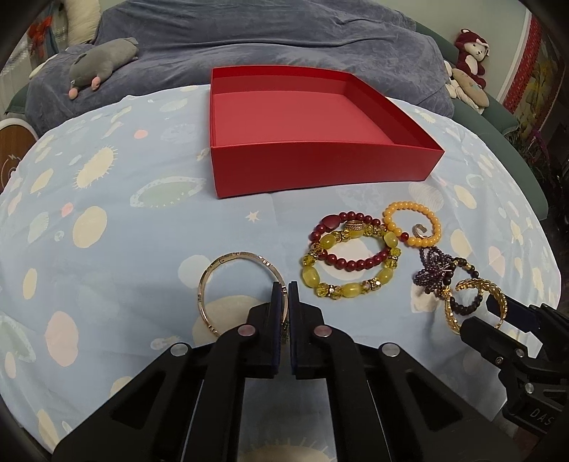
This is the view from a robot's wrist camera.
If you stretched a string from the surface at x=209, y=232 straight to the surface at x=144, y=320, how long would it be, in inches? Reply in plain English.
Looks like 3.1 inches.

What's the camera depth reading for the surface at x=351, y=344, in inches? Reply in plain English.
Maybe 2.8 inches.

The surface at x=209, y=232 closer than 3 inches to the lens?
No.

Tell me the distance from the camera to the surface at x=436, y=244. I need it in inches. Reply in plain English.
6.9 inches or so.

